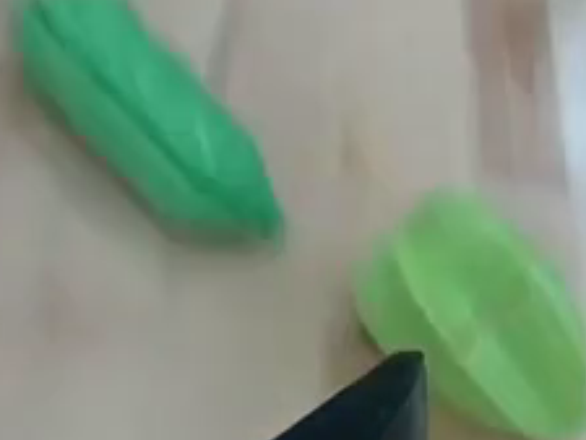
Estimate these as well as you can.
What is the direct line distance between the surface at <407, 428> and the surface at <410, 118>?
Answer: 8.4 inches
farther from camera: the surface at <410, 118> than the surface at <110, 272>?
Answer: yes
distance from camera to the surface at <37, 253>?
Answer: 8.7 inches
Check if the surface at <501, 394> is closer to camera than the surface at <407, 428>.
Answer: no
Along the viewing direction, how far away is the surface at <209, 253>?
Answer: 9.3 inches
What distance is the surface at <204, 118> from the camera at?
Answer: 8.9 inches
